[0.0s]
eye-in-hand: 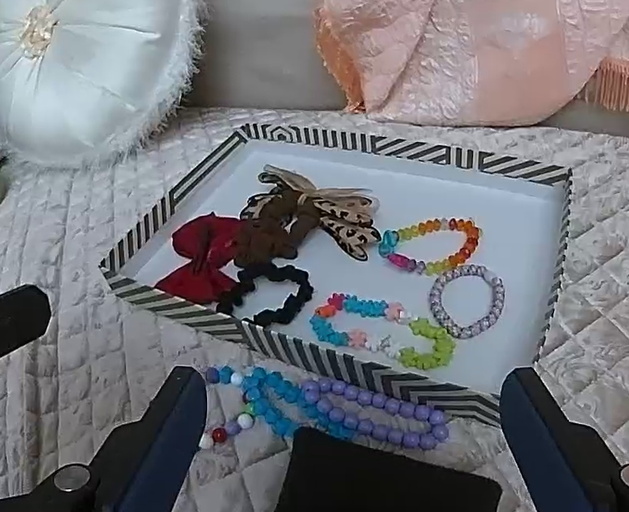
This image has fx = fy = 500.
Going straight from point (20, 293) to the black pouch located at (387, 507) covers 18 cm.
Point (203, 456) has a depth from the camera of 28 cm.
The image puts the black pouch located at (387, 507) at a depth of 21 cm.
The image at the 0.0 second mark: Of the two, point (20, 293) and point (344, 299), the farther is point (344, 299).
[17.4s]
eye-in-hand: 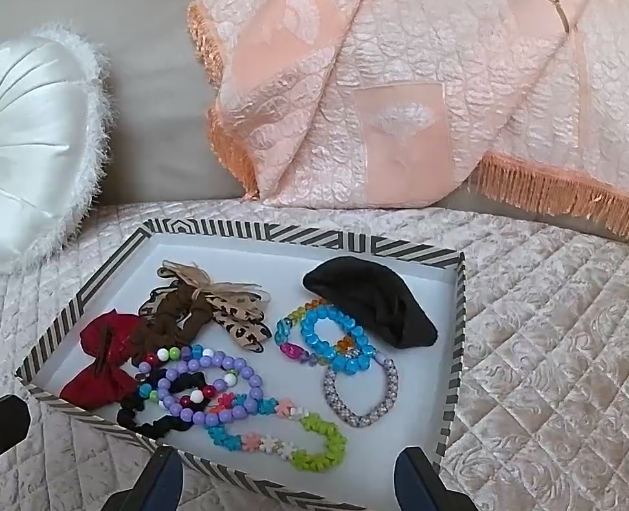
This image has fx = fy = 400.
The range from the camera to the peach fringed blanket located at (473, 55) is 36 cm.
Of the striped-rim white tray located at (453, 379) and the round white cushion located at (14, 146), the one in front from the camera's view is the striped-rim white tray.
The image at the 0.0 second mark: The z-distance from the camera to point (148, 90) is 54 cm.
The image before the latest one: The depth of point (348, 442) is 25 cm.
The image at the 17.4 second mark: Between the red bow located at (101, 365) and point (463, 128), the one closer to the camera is the red bow located at (101, 365).
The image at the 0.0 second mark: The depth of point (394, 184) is 45 cm.
